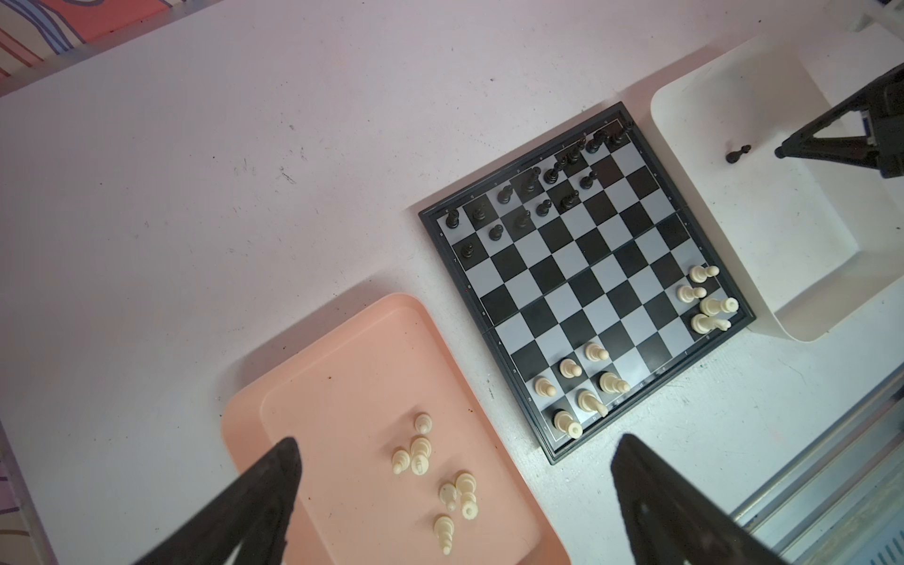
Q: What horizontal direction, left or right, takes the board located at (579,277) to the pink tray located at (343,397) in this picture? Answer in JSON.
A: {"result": "left"}
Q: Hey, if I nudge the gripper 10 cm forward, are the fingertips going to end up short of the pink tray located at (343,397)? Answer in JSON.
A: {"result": true}
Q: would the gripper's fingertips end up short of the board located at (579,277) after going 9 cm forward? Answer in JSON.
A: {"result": true}
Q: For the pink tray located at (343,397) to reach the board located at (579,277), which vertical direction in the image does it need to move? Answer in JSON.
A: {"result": "up"}
